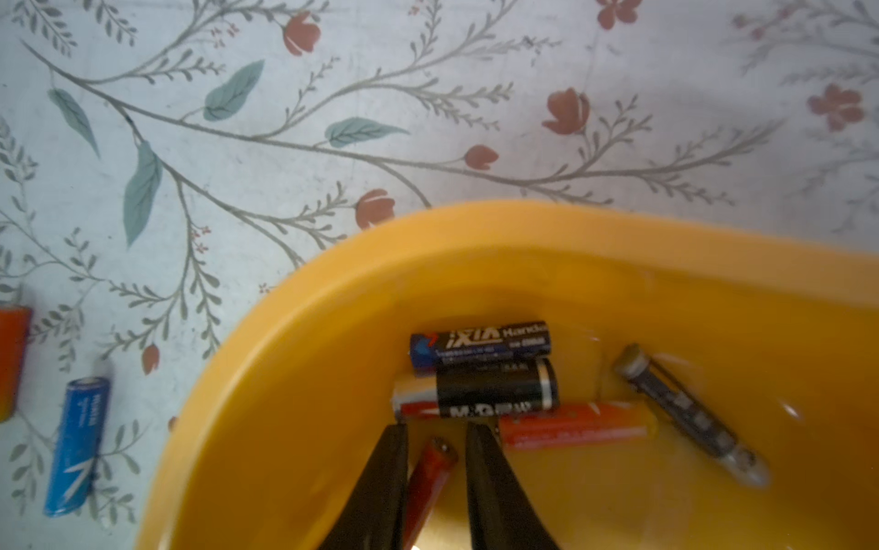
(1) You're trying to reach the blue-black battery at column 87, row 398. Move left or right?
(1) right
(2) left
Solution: 2
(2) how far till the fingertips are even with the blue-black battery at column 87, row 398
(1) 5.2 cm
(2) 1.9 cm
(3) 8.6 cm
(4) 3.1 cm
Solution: 2
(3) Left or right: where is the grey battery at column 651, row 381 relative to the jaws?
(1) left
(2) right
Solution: 2
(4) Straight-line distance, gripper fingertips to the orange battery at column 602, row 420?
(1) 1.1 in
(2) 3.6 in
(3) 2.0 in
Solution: 3
